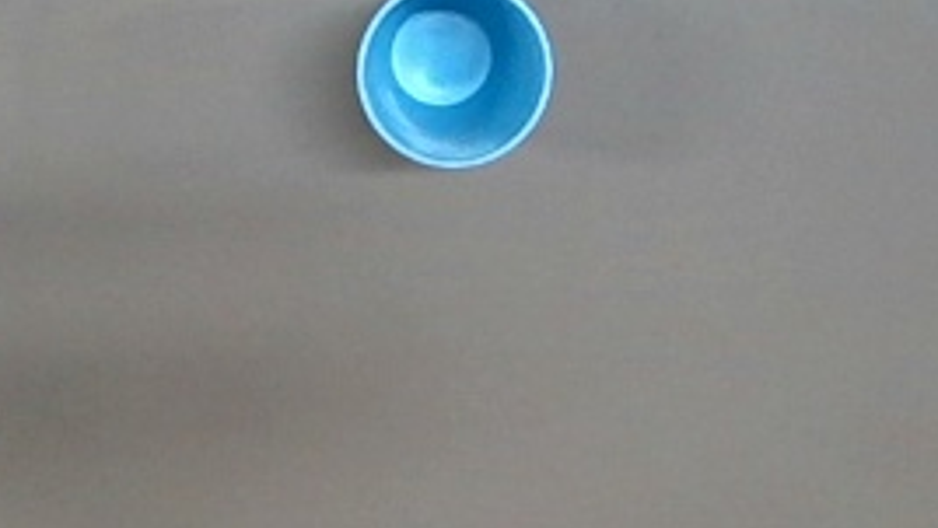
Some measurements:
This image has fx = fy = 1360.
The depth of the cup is 25.7 inches.
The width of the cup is 3.5 inches.
